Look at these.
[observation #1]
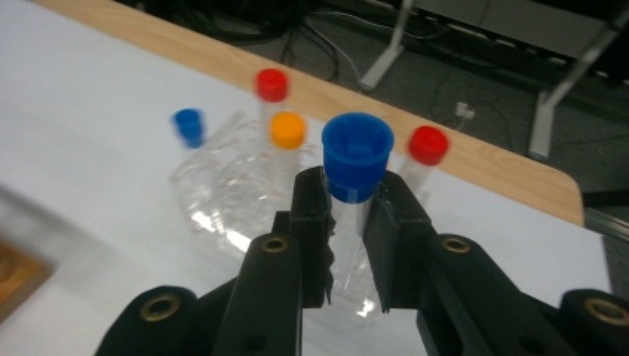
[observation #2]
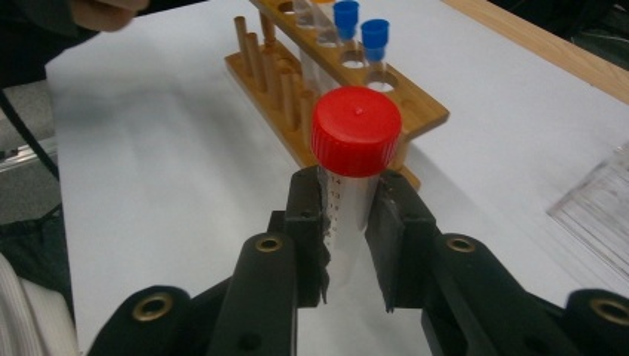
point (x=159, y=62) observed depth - 0.37 metres
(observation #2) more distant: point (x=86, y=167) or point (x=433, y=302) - point (x=86, y=167)
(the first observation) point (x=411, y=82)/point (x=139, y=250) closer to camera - point (x=139, y=250)
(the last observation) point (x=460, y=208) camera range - 0.25 metres
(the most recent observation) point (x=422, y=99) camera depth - 0.20 metres
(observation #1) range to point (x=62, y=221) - 0.26 metres
